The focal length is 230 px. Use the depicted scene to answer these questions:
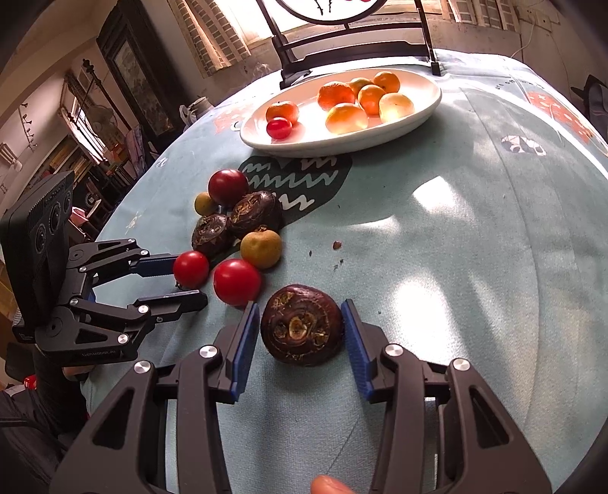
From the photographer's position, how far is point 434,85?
0.625 feet

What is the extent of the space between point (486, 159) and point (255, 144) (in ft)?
0.707

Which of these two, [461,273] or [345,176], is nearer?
[461,273]

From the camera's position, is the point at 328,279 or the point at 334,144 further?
the point at 334,144

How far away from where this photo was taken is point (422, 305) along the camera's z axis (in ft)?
0.349

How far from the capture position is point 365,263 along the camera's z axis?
0.456ft

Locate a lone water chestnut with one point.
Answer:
(302, 330)

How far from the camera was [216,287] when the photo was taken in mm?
140

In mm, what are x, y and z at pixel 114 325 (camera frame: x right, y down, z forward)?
(-120, 50, 109)

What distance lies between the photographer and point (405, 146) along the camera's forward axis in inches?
7.30

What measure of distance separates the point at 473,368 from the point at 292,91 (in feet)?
1.339

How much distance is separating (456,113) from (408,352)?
26.4 cm

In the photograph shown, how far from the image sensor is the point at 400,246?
13.4cm

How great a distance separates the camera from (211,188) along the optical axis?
8.34 inches

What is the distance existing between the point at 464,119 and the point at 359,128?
12.7 centimetres

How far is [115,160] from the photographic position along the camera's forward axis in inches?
80.01

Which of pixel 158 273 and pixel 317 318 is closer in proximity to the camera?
pixel 317 318

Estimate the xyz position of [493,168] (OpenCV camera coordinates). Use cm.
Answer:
(15.4, -6.3, 13.1)
